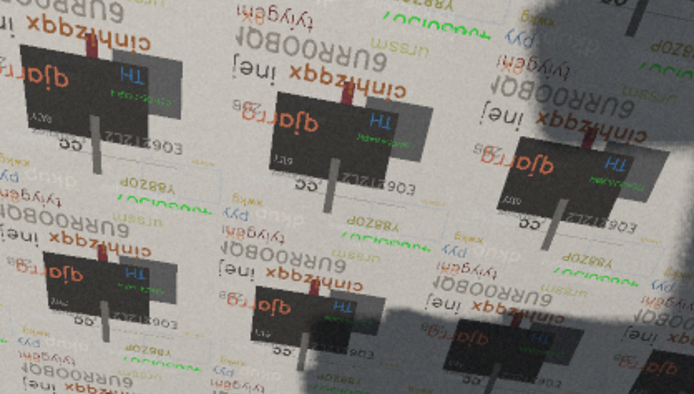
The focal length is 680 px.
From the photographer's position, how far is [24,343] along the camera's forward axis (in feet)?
0.632

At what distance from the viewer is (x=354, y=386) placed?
19.4 centimetres

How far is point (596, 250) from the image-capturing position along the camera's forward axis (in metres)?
0.165

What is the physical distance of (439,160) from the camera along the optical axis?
0.508 feet

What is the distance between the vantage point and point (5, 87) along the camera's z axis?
0.502 feet

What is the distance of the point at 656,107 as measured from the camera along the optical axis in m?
0.145

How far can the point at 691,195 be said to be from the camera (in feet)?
0.509

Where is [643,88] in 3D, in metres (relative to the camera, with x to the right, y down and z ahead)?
(0.063, -0.023, 0.143)

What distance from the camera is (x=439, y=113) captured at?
0.149 meters

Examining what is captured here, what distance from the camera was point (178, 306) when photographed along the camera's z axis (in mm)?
182

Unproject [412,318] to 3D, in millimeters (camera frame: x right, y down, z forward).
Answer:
(17, 32, 179)
